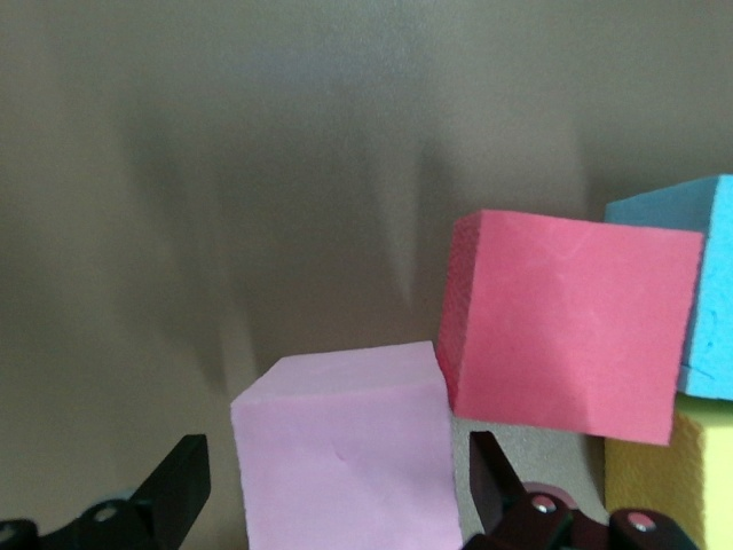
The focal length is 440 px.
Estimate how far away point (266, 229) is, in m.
0.181
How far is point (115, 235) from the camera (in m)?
0.185
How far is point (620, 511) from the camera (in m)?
0.100
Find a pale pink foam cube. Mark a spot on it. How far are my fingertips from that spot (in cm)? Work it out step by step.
Where the fingertips would meet: at (340, 438), depth ≈ 16.4 cm
Pale pink foam cube: at (341, 432), depth ≈ 12.4 cm
Forward = object depth - fingertip depth = 12.4 - 16.4 = -4.0 cm
Right of the fingertips ≈ 0.3 cm
Down from the fingertips ≈ -1.6 cm
Straight-line distance = sqrt(forward^2 + right^2 + down^2) = sqrt((-4.0)^2 + 0.3^2 + (-1.6)^2) = 4.3 cm
